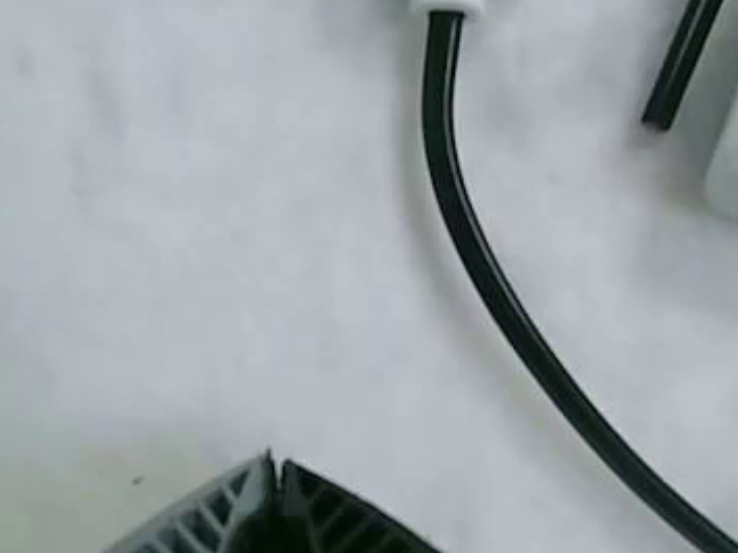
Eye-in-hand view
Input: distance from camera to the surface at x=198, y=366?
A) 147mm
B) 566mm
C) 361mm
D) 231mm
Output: A
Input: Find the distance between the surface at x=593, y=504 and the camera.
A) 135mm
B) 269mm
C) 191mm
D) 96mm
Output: A
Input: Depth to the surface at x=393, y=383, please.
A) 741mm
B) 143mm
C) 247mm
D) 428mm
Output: B
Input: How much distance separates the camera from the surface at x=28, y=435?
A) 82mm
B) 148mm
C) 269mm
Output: B
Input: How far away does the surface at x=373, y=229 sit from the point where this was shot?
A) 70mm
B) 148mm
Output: B
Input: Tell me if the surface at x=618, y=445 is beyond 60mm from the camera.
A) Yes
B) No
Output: A
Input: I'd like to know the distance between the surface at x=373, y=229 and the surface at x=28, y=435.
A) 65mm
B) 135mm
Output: A
